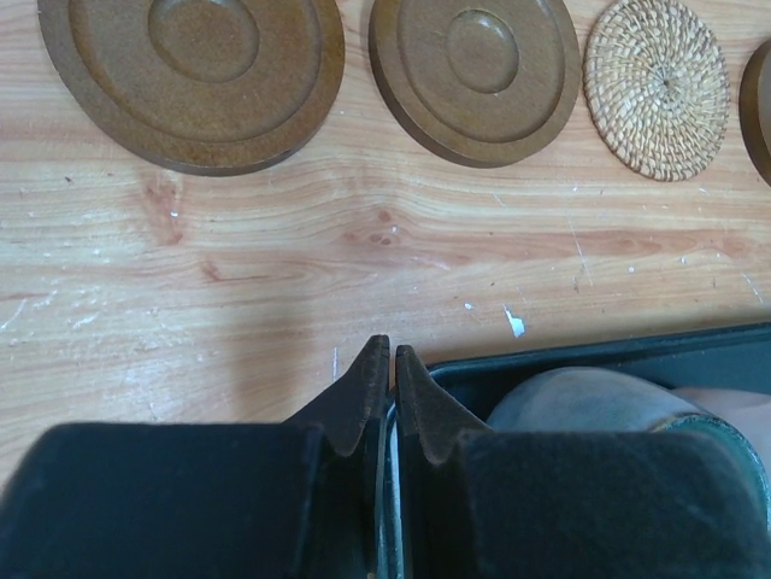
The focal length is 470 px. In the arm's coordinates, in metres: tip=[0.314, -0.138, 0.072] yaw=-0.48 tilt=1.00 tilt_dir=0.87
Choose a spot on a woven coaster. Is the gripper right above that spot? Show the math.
Woven coaster: pixel (654, 65)
Spot straight below the gripper: (348, 347)
Offset right in the image ≈ 0.168 m
Offset up in the image ≈ 0.161 m
Image right, in the arm's axes = (cos(yaw), sin(yaw)) = (cos(-0.48), sin(-0.48)) = (0.887, -0.462)
Image up, in the arm's axes = (-sin(yaw), cos(yaw)) = (0.462, 0.887)
Move = offset right × image right + offset up × image up = 0.168 × (0.887, -0.462) + 0.161 × (0.462, 0.887) = (0.223, 0.065) m
Target = tip + move = (0.314, -0.138) + (0.223, 0.065) = (0.537, -0.073) m
Length of the move = √(0.223² + 0.065²) = 0.232 m
Lined up (within 0.02 m)? 0.232 ≥ 0.02, so no
